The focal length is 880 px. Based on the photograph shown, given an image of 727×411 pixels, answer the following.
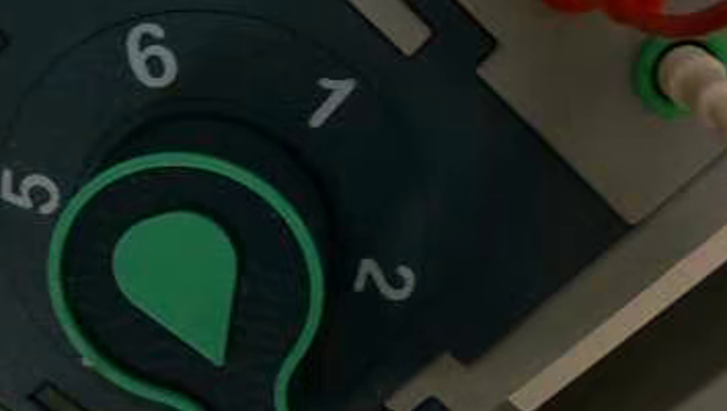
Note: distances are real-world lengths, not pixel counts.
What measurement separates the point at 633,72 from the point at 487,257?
0.04 meters

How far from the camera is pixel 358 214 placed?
5.72 inches

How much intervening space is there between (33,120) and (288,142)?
0.04 m

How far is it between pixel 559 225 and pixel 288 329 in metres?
0.05

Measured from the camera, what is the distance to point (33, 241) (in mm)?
149

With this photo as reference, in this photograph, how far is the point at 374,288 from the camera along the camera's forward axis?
0.15m

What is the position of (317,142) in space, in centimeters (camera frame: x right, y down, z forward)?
(-0.8, -1.0, 14.1)

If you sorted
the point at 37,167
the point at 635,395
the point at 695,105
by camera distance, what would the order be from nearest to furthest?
the point at 695,105
the point at 37,167
the point at 635,395

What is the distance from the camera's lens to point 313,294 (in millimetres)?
128

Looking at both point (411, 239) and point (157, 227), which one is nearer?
point (157, 227)

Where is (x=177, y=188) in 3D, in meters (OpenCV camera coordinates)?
(-0.027, -0.002, 0.124)

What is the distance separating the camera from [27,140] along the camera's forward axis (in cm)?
14.2

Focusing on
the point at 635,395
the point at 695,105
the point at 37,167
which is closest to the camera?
the point at 695,105

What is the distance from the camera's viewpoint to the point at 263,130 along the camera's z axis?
0.14m

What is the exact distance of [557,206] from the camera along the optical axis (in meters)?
0.14

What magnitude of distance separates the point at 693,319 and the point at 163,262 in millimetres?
103

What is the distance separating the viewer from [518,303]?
0.492ft

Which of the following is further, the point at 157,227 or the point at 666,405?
the point at 666,405

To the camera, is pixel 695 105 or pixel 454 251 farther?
pixel 454 251

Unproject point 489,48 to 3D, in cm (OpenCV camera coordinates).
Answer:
(1.9, -2.3, 13.5)

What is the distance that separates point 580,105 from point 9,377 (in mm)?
112

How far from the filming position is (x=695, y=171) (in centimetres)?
14.0
